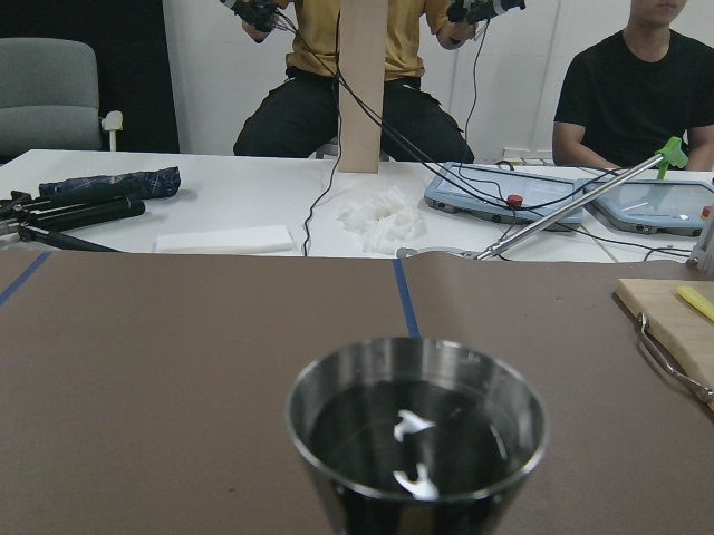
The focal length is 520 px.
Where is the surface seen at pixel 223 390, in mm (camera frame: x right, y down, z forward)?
(-107, 96, 414)

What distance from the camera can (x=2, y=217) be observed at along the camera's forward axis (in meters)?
0.789

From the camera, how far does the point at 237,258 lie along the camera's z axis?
60.0 centimetres

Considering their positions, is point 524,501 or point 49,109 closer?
point 524,501

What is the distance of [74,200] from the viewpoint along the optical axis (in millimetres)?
850

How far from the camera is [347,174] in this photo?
1.171 metres

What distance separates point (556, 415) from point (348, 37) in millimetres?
887

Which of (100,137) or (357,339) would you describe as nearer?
(357,339)

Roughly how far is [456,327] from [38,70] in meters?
2.080

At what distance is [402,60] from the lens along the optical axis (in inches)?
59.27

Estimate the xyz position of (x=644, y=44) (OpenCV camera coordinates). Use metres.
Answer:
(0.859, -0.680, 1.548)

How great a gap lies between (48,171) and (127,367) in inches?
33.20

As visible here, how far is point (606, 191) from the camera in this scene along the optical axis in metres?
0.999

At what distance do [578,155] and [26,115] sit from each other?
1.986m

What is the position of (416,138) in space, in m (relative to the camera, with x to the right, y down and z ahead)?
(0.157, -0.351, 1.381)

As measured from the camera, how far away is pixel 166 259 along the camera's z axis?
0.590 m

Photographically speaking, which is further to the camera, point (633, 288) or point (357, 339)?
point (633, 288)

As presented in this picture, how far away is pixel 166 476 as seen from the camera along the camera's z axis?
342 mm

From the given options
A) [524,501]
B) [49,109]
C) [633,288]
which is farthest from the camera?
[49,109]

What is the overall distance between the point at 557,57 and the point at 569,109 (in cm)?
85.1

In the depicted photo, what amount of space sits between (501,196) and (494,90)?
1.596m

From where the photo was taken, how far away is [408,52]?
1.522 m

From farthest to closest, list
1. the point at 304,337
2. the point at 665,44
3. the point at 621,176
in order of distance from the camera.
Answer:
the point at 665,44 → the point at 621,176 → the point at 304,337
